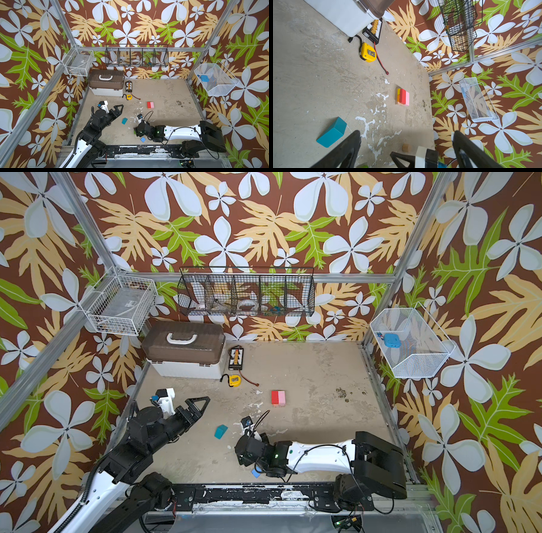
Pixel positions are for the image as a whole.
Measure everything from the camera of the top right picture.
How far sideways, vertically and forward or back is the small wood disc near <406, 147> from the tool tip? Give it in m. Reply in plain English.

Should be 0.002 m to the right, 0.328 m down and 0.183 m forward.

